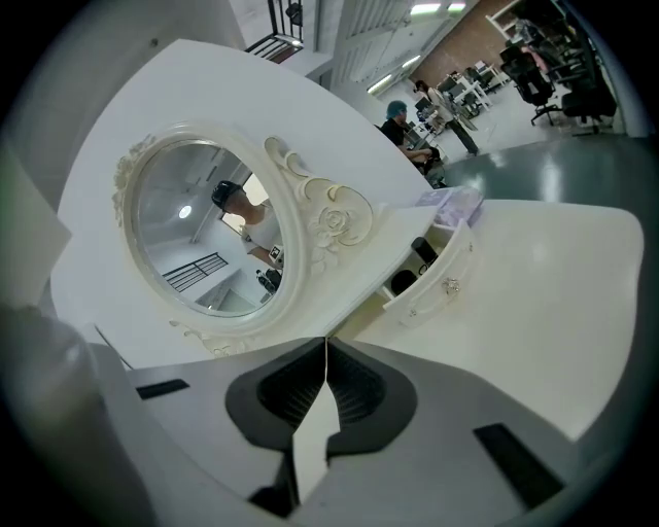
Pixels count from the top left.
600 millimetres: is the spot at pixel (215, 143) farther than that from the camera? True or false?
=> false
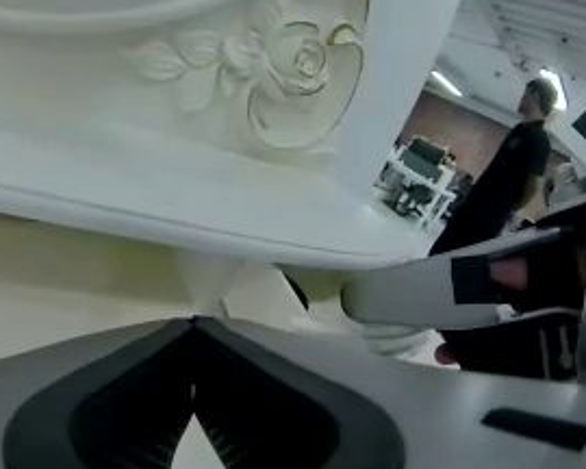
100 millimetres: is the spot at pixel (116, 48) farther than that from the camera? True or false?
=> true
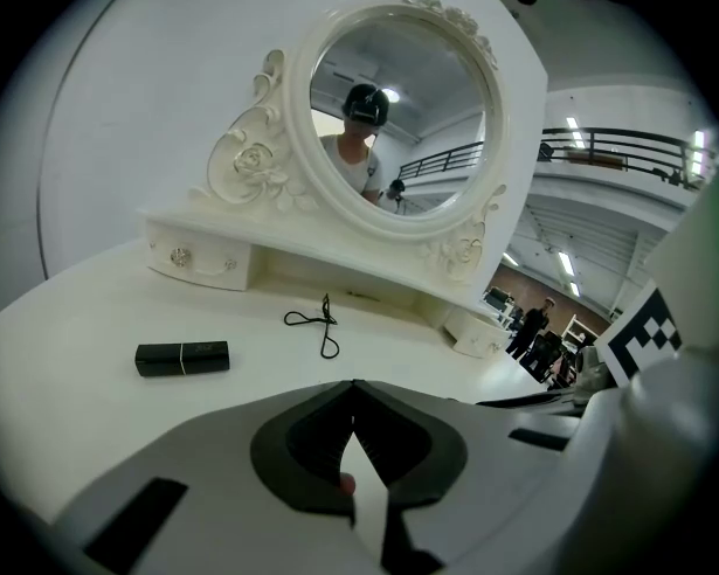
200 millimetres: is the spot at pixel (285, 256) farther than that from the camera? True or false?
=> true
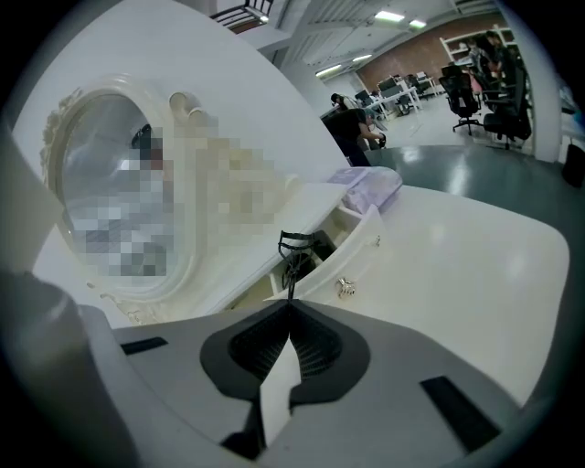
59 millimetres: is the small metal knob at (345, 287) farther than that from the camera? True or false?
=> true
